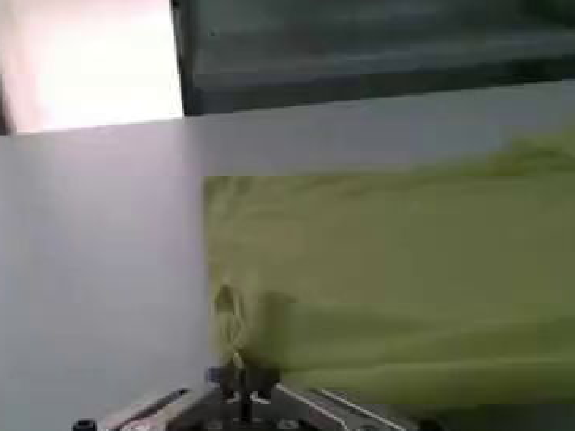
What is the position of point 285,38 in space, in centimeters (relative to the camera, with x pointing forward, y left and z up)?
(135.7, 1.0, 44.3)

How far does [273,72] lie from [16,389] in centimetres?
98.5

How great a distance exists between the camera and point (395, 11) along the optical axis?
149.7 centimetres

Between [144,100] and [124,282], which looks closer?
[124,282]

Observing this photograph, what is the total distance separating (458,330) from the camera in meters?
0.270

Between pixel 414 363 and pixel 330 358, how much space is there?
0.037m

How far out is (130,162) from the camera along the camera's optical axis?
1.683ft

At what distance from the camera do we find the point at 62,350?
0.885 ft

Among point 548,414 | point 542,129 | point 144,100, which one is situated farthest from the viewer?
point 144,100

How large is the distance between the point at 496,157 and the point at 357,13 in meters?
1.118

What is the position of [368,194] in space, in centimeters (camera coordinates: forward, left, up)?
(42.7, -6.1, 1.6)

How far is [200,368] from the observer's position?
0.258 meters

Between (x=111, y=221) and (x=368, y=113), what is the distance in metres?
0.331

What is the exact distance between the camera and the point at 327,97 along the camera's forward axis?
152.7 centimetres

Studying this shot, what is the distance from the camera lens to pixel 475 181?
0.442 meters

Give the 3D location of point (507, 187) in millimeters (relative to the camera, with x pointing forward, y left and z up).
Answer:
(432, -166, 20)

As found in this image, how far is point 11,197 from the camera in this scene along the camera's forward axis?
1.476 feet

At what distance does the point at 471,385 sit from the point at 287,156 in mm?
319

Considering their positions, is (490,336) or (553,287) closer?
(490,336)

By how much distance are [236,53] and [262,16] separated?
23.7cm

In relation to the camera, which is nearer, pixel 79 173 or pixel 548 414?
pixel 548 414

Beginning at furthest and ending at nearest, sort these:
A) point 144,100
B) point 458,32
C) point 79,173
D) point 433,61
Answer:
1. point 144,100
2. point 458,32
3. point 433,61
4. point 79,173

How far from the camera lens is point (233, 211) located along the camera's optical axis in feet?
1.325
